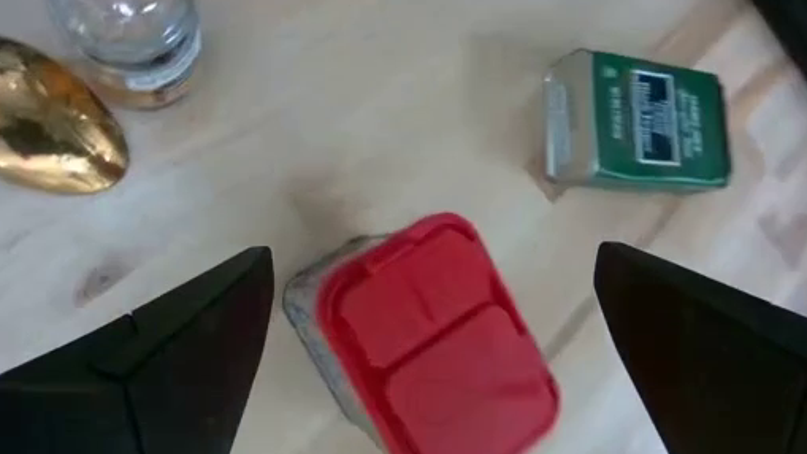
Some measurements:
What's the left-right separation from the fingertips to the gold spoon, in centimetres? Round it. Left: 14 centimeters.
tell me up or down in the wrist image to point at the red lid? Down.
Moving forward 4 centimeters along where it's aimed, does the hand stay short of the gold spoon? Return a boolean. True
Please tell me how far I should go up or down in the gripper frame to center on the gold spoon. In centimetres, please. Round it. Up: 2 centimeters.
